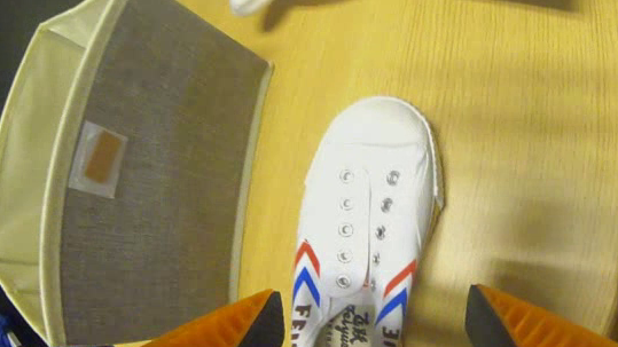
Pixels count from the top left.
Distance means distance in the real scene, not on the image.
The distance from pixel 208,227 to pixel 204,29 is 0.174 m.
Going straight from pixel 287,285 to pixel 337,101 covers 0.179 m.
The depth of pixel 368,15 exceeds that of pixel 204,29 by 0.046 m.
Pixel 287,285 is at a depth of 0.298 m.
In camera coordinates, pixel 450,250 has a depth of 0.239 m.
In this image, the depth of pixel 208,227 is roughly 0.287 m.
